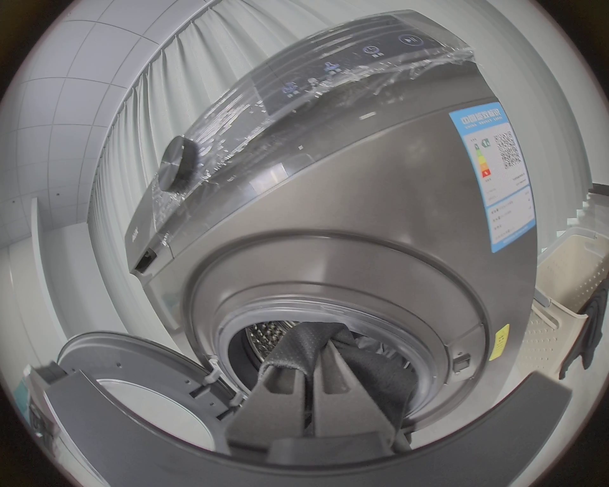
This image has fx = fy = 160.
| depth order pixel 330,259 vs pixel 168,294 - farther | Pixel 168,294 |
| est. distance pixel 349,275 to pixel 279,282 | 7 cm |
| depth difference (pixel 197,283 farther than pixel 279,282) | 3 cm |
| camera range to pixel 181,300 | 20 cm |
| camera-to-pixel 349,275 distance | 13 cm |
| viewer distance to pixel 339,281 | 14 cm |
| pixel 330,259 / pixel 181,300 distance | 22 cm |
